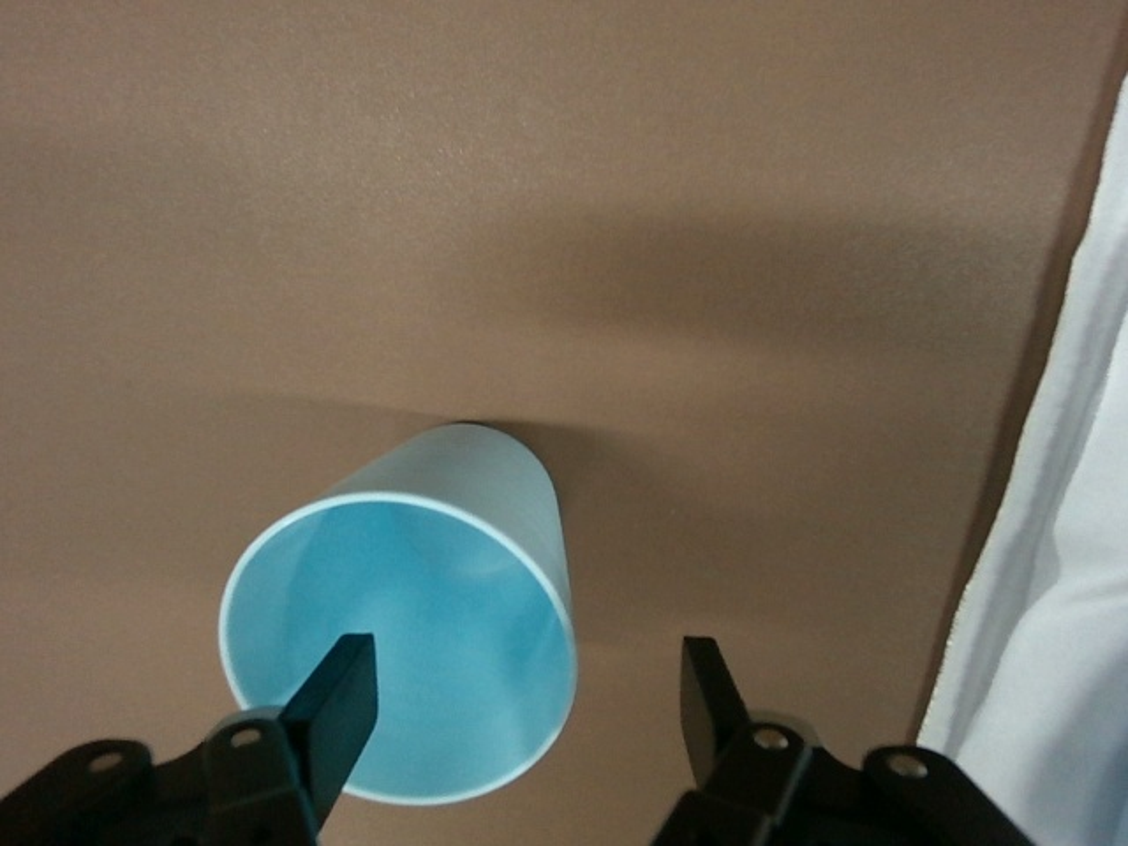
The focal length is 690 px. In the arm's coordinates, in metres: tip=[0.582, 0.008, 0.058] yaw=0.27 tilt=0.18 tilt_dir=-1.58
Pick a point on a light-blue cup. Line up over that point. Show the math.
Light-blue cup: at (432, 550)
Going straight down, the gripper lands at: (532, 657)
Offset right in the picture ≈ -0.038 m
Offset up in the picture ≈ 0.006 m
Picture right, in the arm's axes = (cos(yaw), sin(yaw)) = (cos(0.27), sin(0.27)) = (0.964, 0.267)
Picture up, in the arm's axes = (-sin(yaw), cos(yaw)) = (-0.267, 0.964)
Move = offset right × picture right + offset up × picture up = -0.038 × (0.964, 0.267) + 0.006 × (-0.267, 0.964) = (-0.038, -0.004) m
Goal = tip + move = (0.582, 0.008) + (-0.038, -0.004) = (0.544, 0.004) m
Distance to move = √((-0.038)² + (-0.004)²) = 0.038 m
Lined up before the move (within 0.02 m)? 0.038 ≥ 0.02, so no
